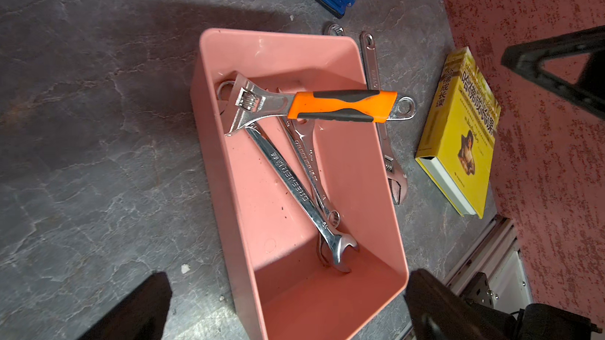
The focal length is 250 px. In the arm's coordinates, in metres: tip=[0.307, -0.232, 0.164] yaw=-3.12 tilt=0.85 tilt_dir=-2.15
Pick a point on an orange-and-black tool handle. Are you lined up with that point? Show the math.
Orange-and-black tool handle: at (366, 106)
Where the gripper would land if lowered vertically: (196, 231)
Error right in the image ≈ 0.123 m
Error up in the image ≈ 0.105 m
Image right, in the arm's axes = (cos(yaw), sin(yaw)) = (cos(-3.12), sin(-3.12)) = (-1.000, -0.022)
Image up, in the arm's axes = (-sin(yaw), cos(yaw)) = (0.022, -1.000)
Move = error right · image right + error up · image up = 0.123 · (-1.000, -0.022) + 0.105 · (0.022, -1.000) = (-0.121, -0.108) m
New position = tip + move = (0.307, -0.232) + (-0.121, -0.108) = (0.186, -0.340) m
Length of the move = √((-0.121)² + (-0.108)²) = 0.162 m
Lined up (within 0.02 m)? 0.162 ≥ 0.02, so no
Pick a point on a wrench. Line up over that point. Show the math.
Wrench: at (339, 239)
Where the gripper would land if lowered vertically: (196, 231)
Error right in the image ≈ 0.144 m
Error up in the image ≈ -0.015 m
Image right, in the arm's axes = (cos(yaw), sin(yaw)) = (cos(-3.12), sin(-3.12)) = (-1.000, -0.022)
Image up, in the arm's axes = (-sin(yaw), cos(yaw)) = (0.022, -1.000)
Move = error right · image right + error up · image up = 0.144 · (-1.000, -0.022) + (-0.015) · (0.022, -1.000) = (-0.144, 0.012) m
New position = tip + move = (0.307, -0.232) + (-0.144, 0.012) = (0.163, -0.220) m
Length of the move = √((-0.144)² + 0.012²) = 0.144 m
Already lined up (within 0.02 m)? 0.144 ≥ 0.02, so no
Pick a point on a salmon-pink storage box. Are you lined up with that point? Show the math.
Salmon-pink storage box: at (302, 305)
Where the gripper would land if lowered vertically: (196, 231)
Error right in the image ≈ 0.097 m
Error up in the image ≈ -0.067 m
Image right, in the arm's axes = (cos(yaw), sin(yaw)) = (cos(-3.12), sin(-3.12)) = (-1.000, -0.022)
Image up, in the arm's axes = (-sin(yaw), cos(yaw)) = (0.022, -1.000)
Move = error right · image right + error up · image up = 0.097 · (-1.000, -0.022) + (-0.067) · (0.022, -1.000) = (-0.098, 0.065) m
New position = tip + move = (0.307, -0.232) + (-0.098, 0.065) = (0.209, -0.167) m
Length of the move = √((-0.098)² + 0.065²) = 0.118 m
Lined up (within 0.02 m)? 0.118 ≥ 0.02, so no
